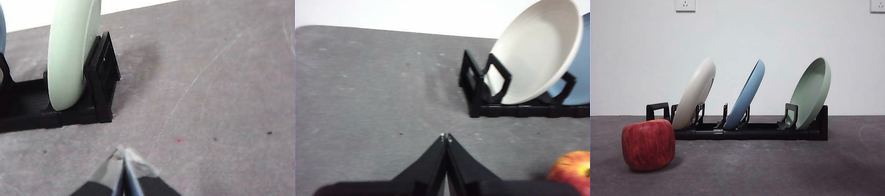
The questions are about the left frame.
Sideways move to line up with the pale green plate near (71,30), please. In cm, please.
Left 5.2 cm
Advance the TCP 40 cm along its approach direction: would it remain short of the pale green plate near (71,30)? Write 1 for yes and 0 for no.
0
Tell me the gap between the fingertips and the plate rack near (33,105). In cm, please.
32.5 cm
